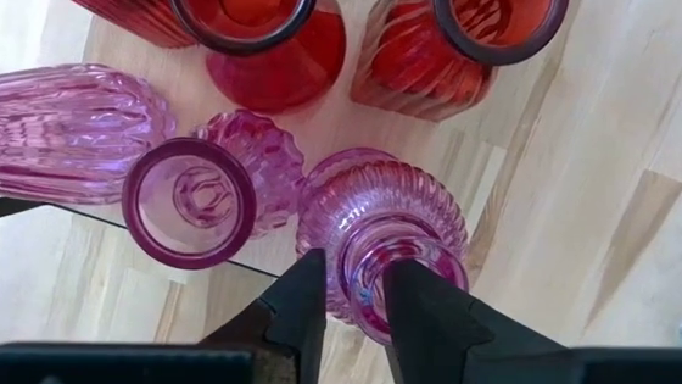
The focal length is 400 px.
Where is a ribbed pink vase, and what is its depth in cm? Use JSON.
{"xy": [44, 132], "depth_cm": 14.0}
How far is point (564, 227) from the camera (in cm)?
27.3
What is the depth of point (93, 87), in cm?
16.3
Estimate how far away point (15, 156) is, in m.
0.133
